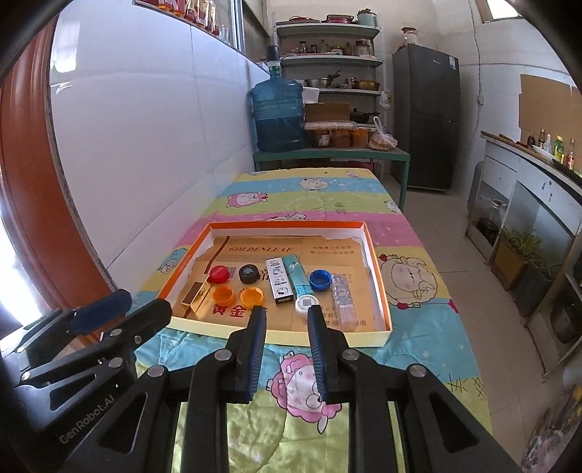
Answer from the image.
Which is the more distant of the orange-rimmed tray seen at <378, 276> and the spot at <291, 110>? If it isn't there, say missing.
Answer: spot at <291, 110>
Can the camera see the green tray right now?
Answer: no
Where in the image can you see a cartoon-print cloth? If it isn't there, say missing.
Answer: <411, 233>
